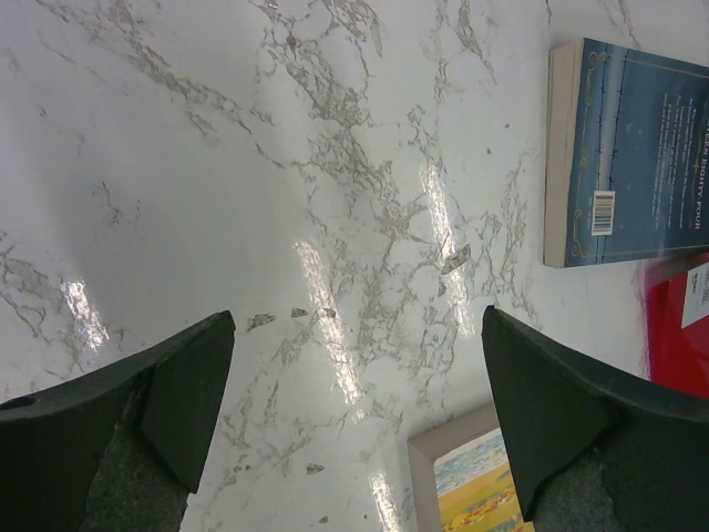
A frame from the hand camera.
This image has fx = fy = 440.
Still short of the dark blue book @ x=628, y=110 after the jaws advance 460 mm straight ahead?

No

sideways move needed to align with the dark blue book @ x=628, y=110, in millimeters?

Right 188 mm

